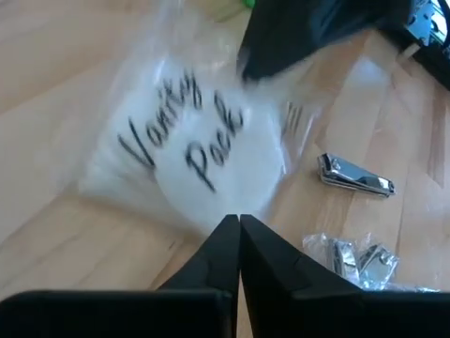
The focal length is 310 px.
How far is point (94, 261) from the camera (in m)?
0.122
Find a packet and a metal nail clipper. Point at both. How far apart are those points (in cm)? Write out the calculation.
Packet: at (196, 151), depth ≈ 17.1 cm
Metal nail clipper: at (356, 176), depth ≈ 21.5 cm
Difference across the image ≈ 11.2 cm
Depth difference = 21.5 − 17.1 = 4.4 cm
Total distance = √(difference across the image² + depth difference²) = √(11.2² + 4.4²) = 12.0 cm
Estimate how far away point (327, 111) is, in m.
0.251
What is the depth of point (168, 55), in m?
0.197
